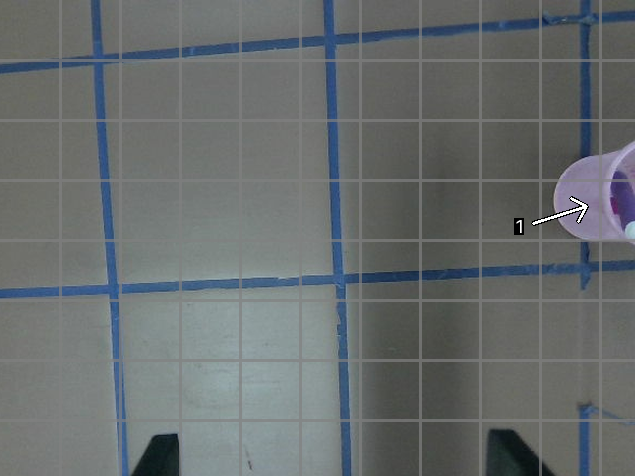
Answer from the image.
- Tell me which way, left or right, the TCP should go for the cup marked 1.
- Right.
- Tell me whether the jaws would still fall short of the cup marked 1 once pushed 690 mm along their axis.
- No.
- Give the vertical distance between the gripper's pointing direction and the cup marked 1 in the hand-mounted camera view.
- Up 74 mm.
